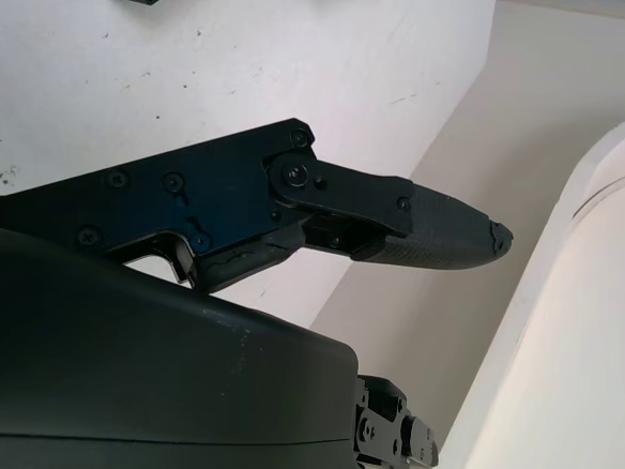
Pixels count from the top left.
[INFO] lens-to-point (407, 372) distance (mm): 860
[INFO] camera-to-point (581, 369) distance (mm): 748
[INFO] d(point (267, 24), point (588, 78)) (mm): 1118
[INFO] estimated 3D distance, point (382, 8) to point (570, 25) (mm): 1079
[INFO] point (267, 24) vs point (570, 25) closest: point (267, 24)
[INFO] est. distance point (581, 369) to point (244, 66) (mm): 785
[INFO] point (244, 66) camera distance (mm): 335
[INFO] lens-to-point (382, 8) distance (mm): 469
